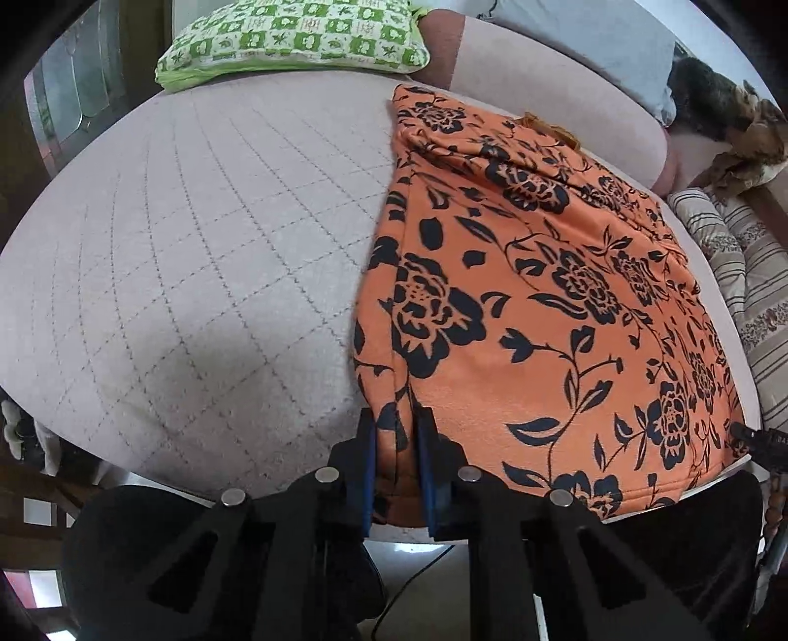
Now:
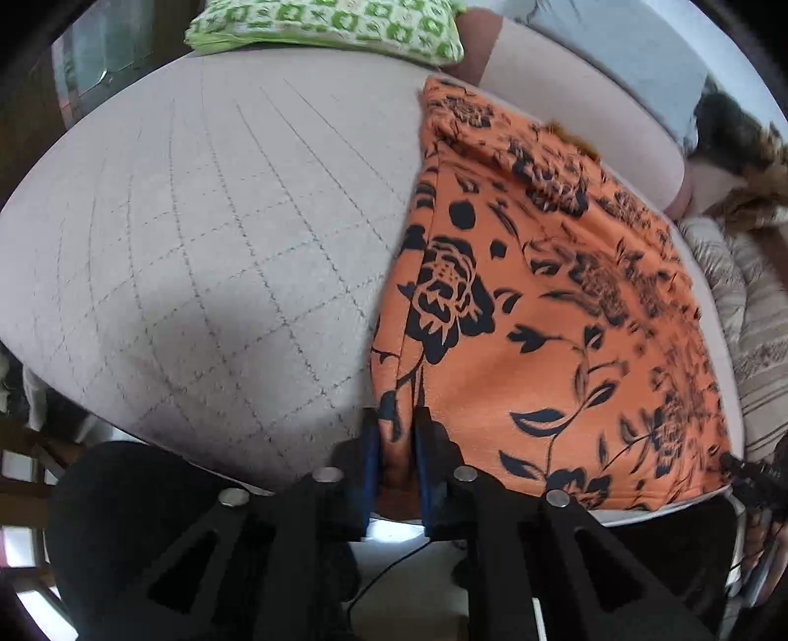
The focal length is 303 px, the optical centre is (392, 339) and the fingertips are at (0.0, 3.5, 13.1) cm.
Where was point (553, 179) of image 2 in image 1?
[529, 178]
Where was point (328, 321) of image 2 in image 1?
[308, 355]
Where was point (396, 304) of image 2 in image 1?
[379, 320]
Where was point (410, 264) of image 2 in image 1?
[387, 279]
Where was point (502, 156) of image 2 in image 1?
[472, 163]
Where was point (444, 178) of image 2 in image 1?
[415, 192]
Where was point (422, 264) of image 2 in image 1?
[396, 281]
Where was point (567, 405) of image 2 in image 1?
[560, 413]
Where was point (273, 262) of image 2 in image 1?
[250, 301]
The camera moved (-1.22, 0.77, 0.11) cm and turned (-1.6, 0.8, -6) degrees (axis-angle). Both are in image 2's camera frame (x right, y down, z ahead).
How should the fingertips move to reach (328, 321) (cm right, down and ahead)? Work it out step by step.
In image 1: (308, 355)
Lens distortion: small
Without the rotation = (308, 355) rotated by (1.6, -0.8, 6) degrees = (303, 337)
Disparity in x = 303 - 328 = -25 px
Pixels from centre = 303 - 392 = -89 px
Depth = (focal length * move right - pixels from centre * move ahead) / disparity = (303 * (-1.22) - (-89) * 0.11) / (-25) = (-369.66 - (-9.79)) / (-25) = -359.87 / (-25) = 14.4 cm
Right of the camera = (x - centre x) * depth / focal length = (328 - 392) * 14.4 / 303 = -3.0 cm
Down from the camera = (y - centre y) * depth / focal length = (321 - 339) * 14.4 / 303 = -0.9 cm
From the fingertips = (right, down, depth) - fingertips = (-3.0, -0.9, 14.4) - (0.0, 3.5, 13.1) = (-3.0, -4.4, 1.3) cm
Between the fingers? no
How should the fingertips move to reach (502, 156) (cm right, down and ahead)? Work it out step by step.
In image 1: (472, 163)
Lens distortion: too large to triangulate
Depth by eye ≈ 22.2 cm
Right of the camera ≈ 9.8 cm
Down from the camera ≈ -16.3 cm
From the fingertips = (right, down, depth) - fingertips = (9.8, -16.3, 22.2) - (0.0, 3.5, 13.1) = (9.8, -19.8, 9.1) cm
Between the fingers? no
